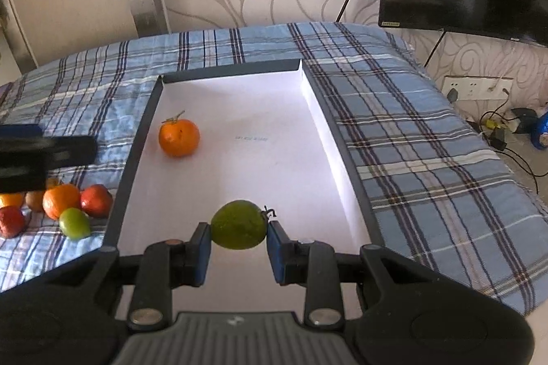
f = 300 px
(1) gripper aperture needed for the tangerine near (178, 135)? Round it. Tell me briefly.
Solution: 4 centimetres
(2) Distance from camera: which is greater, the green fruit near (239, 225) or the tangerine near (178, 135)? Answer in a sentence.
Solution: The tangerine is further.
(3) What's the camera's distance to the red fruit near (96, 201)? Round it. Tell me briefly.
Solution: 24 centimetres from the camera.
